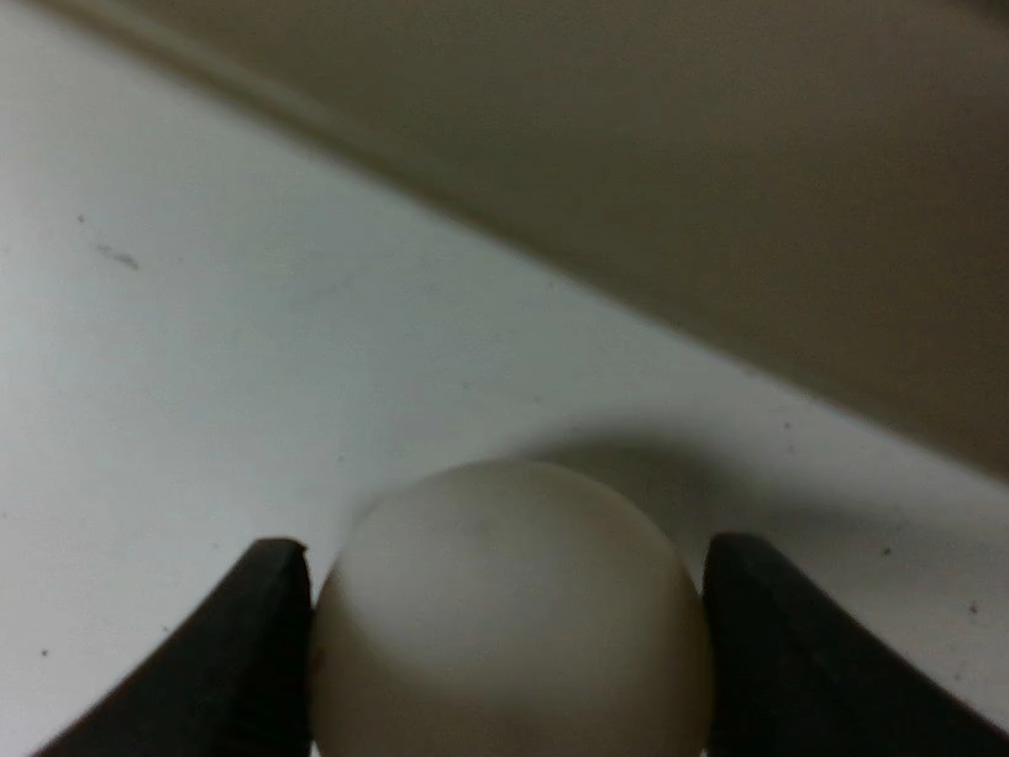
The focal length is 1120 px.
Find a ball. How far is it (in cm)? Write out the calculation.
Location: (511, 625)
Edges: (316, 609), (700, 609)
Size in pixels = 700 - 316 = 384 px
Physical size ~ 3.7 cm
Depth = focal length * physical size / size in pixels = 1120 * 3.7 / 384 = 10.8 cm
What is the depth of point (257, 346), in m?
0.13
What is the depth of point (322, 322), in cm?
12.9
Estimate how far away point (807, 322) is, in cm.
13.1
